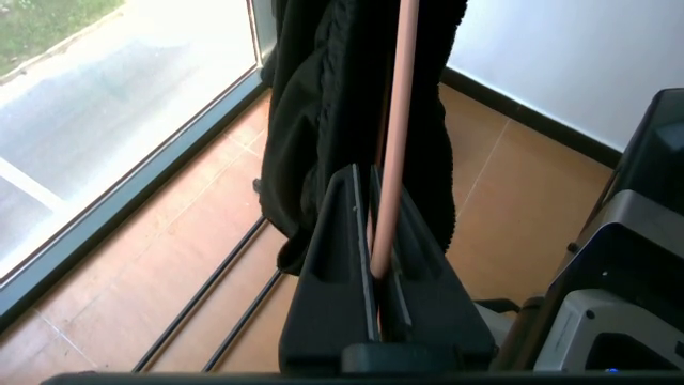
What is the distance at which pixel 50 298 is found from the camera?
122.4cm

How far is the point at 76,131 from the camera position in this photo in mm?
1187

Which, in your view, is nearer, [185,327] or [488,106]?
[185,327]

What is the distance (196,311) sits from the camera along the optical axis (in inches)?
48.42

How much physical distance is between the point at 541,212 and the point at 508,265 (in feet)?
1.009

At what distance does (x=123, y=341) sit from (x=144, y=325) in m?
0.078

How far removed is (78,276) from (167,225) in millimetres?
346

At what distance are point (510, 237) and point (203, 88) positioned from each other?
147.4cm

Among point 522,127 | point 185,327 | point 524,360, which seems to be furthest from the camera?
point 522,127

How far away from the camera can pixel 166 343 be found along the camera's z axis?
1175 millimetres

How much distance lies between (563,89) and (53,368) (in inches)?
84.78

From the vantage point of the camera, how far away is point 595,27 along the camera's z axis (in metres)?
1.239

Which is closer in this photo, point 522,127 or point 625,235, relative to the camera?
point 625,235

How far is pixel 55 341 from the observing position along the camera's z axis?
115.8cm

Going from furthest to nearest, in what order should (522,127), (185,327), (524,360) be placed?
1. (522,127)
2. (185,327)
3. (524,360)

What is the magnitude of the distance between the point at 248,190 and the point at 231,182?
89mm

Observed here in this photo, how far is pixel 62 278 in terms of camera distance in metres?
1.263

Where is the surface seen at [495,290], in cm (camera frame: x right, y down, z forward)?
(57.8, 35.9, 129.9)

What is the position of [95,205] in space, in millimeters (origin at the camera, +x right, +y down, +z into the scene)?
(-981, 46, 1381)

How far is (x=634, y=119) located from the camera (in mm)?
1369

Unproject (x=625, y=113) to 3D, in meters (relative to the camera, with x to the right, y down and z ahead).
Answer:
(1.140, -0.322, 1.383)

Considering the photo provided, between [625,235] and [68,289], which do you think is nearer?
[625,235]

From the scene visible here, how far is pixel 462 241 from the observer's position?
4.535ft
